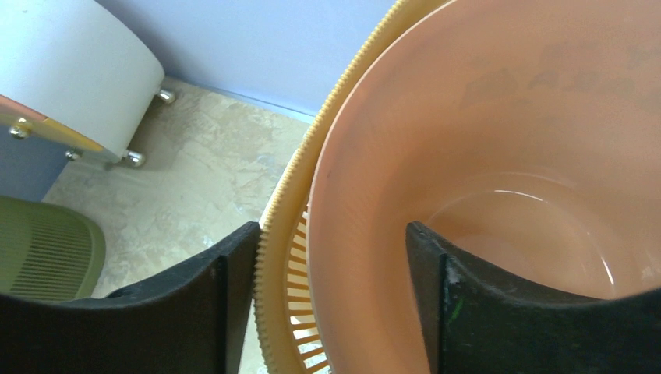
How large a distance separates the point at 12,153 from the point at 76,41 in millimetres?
302

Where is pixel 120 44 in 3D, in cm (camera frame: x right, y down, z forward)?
(-30.5, -20.8, 46.7)

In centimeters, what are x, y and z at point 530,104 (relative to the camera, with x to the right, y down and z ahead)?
(10.7, -4.8, 18.4)

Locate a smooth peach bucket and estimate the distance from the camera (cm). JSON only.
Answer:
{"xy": [483, 156], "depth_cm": 20.2}

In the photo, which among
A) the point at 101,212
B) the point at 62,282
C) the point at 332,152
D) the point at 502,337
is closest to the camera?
the point at 502,337

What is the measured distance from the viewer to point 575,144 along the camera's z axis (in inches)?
7.27

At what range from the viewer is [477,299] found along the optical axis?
7.4 centimetres

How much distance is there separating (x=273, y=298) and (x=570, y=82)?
0.182m

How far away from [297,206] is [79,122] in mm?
446

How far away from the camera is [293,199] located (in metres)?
0.146

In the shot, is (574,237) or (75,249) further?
(75,249)

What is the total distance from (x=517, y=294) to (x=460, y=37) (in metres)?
0.130

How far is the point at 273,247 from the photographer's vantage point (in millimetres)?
136

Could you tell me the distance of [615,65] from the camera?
0.535 feet

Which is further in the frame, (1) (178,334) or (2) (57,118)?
(2) (57,118)

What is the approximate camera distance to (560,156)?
0.624 feet

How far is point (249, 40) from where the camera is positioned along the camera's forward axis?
16.34 inches

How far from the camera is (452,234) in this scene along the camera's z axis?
0.213 metres
